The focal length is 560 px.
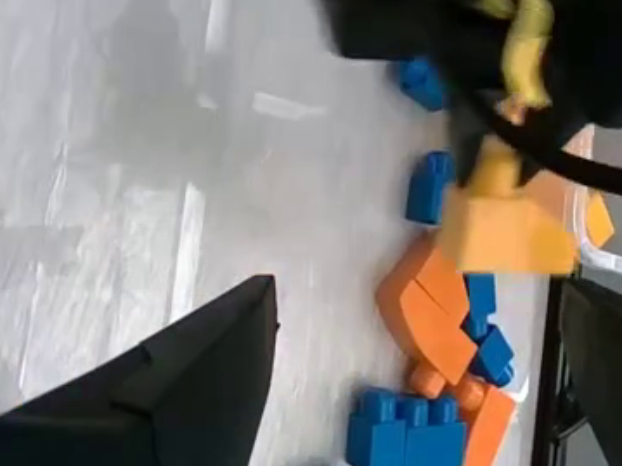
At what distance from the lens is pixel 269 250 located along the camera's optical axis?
0.400 meters

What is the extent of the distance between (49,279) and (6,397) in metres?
0.065

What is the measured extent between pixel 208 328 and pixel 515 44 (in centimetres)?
16.0

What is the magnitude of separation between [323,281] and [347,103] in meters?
0.137

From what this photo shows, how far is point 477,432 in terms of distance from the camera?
1.521 ft

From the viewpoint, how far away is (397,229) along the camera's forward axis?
45.5 centimetres

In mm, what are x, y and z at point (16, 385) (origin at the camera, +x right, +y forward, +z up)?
(-159, 327, -83)

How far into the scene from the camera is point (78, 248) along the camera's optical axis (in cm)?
34.1

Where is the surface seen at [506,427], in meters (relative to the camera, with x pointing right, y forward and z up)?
(0.171, 0.481, -0.169)

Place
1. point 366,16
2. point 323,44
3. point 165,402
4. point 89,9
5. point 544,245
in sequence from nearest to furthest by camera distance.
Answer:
1. point 165,402
2. point 366,16
3. point 544,245
4. point 89,9
5. point 323,44

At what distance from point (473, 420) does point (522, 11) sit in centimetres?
36.7

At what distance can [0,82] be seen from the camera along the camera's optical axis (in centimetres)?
32.0

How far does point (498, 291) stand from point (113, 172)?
0.347m

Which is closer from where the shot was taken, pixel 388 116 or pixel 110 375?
pixel 110 375

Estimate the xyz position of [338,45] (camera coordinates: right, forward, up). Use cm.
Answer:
(1.0, 18.6, 6.3)

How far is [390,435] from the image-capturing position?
1.372 feet

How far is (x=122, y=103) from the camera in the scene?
13.77 inches

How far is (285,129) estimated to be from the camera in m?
0.404

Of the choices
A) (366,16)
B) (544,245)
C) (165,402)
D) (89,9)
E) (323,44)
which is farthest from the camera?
(323,44)

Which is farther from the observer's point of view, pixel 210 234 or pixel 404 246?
pixel 404 246

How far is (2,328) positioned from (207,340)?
0.952 ft

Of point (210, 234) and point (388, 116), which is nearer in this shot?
point (210, 234)

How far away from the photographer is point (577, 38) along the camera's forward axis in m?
0.173
